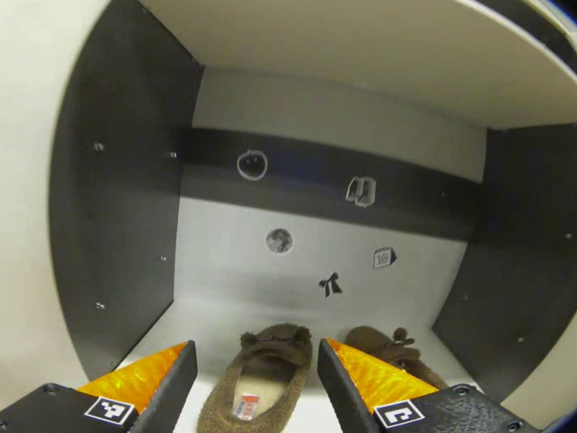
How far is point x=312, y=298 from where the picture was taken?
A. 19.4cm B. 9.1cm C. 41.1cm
C.
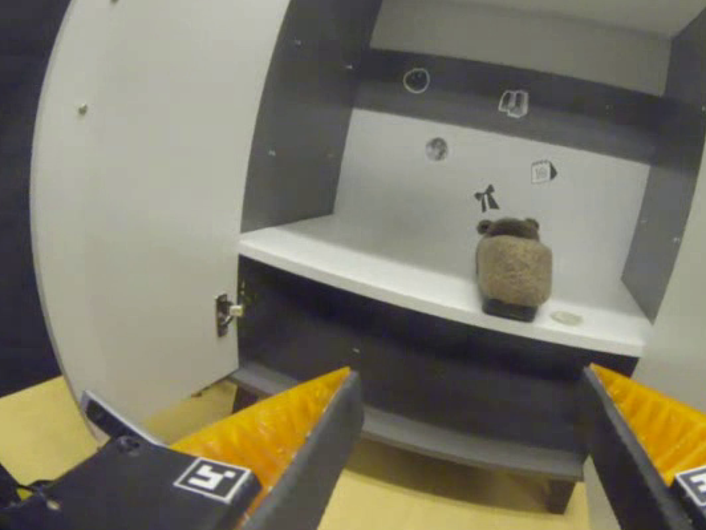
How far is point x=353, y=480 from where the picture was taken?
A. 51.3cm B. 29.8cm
A.
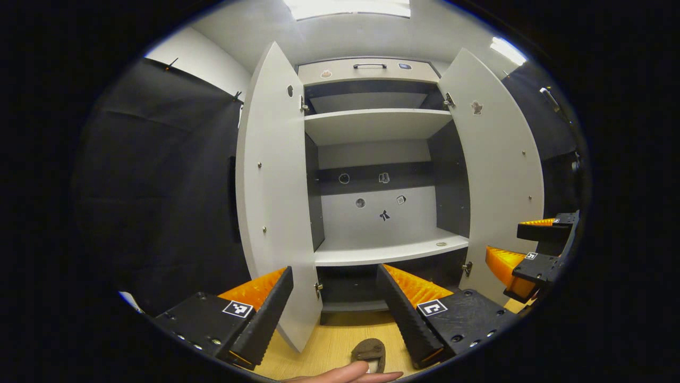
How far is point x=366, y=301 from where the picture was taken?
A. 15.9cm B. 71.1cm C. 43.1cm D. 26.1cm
C.
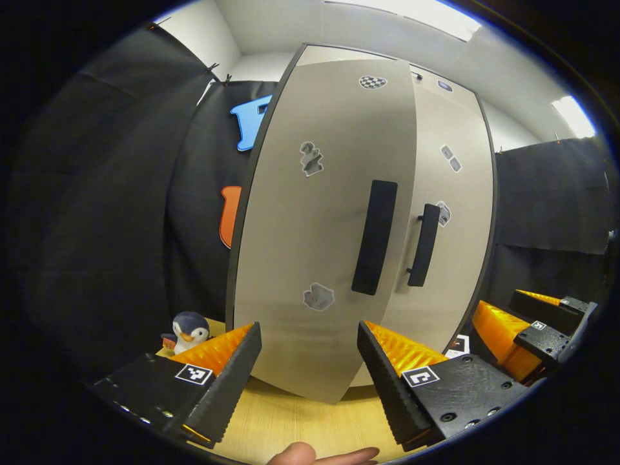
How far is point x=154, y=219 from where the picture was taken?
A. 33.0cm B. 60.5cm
B.
